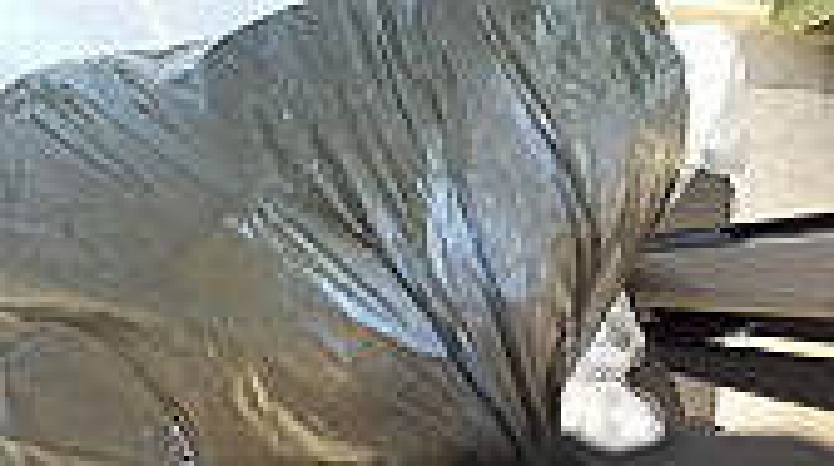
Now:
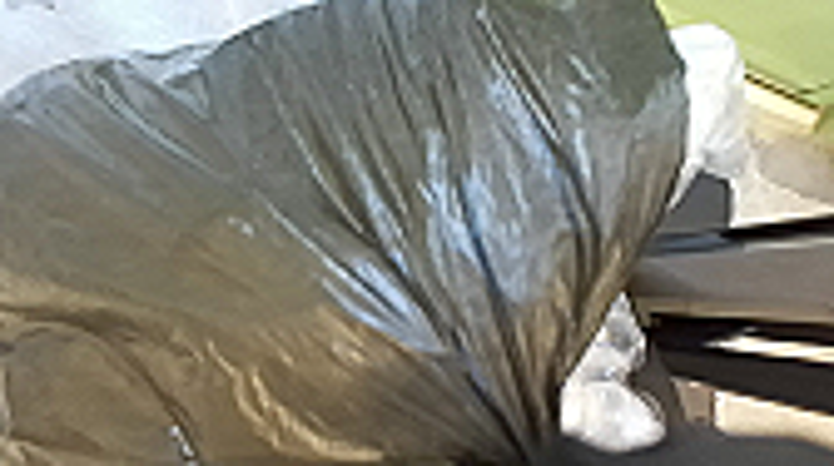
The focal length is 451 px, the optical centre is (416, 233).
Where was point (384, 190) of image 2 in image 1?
moved
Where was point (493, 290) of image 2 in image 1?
moved
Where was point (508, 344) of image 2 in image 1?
moved
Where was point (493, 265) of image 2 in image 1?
moved
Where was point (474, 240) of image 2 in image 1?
moved
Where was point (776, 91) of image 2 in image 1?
out of view
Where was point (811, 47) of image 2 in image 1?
out of view
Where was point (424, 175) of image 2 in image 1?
moved
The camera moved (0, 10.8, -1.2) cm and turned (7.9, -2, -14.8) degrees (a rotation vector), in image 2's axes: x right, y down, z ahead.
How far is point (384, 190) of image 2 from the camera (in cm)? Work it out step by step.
Same point in image 1: it moved, so can't triangulate
Estimated depth ~ 12.7 cm
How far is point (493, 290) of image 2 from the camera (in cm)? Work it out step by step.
Same point in image 1: it moved, so can't triangulate
Estimated depth ~ 12.1 cm
